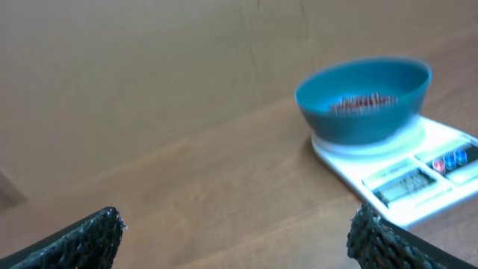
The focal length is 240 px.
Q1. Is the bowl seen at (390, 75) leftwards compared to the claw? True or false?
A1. False.

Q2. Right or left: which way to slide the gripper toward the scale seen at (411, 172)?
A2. Right, no doubt.

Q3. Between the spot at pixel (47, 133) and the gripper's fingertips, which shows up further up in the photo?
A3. In the photo, the spot at pixel (47, 133) appears further up.

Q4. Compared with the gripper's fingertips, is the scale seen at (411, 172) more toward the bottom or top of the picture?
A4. The scale seen at (411, 172) is nearer the top of the picture than the gripper's fingertips.

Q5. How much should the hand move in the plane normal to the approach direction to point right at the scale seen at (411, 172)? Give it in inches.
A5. You'd move 7.7 inches right and 3.4 inches down.

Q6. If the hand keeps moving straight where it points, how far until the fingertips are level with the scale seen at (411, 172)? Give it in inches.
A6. I'd say 6.2 inches.

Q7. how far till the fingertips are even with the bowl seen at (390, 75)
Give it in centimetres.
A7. It's 29.1 centimetres.

